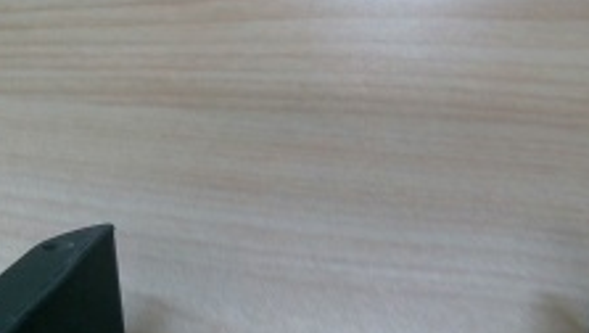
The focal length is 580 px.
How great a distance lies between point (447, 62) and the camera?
137mm

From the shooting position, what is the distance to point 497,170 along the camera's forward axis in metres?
0.120

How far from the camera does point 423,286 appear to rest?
0.349ft

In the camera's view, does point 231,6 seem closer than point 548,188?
No

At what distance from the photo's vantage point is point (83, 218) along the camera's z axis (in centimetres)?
11.7

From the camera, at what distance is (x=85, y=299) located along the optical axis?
7.6 cm

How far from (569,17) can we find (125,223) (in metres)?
0.117

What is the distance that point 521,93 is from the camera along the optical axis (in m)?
0.131

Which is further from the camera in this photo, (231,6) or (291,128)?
(231,6)

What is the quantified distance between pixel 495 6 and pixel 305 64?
0.169 feet

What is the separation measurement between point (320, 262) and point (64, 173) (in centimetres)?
5.7

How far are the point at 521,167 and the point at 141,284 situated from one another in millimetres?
81

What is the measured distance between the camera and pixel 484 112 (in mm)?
129

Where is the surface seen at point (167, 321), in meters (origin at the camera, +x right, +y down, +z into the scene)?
(-0.023, 0.028, 0.104)

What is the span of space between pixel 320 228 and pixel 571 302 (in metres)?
0.049

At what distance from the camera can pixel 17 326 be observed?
0.200 ft

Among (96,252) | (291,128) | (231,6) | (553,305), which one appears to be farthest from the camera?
(231,6)

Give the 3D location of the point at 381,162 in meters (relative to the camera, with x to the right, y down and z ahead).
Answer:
(0.019, -0.001, 0.122)

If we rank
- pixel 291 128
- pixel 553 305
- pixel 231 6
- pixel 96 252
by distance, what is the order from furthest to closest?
pixel 231 6
pixel 291 128
pixel 553 305
pixel 96 252

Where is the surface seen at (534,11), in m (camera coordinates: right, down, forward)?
(0.060, -0.039, 0.146)

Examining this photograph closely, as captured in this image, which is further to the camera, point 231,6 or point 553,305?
point 231,6

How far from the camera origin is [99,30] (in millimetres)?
145
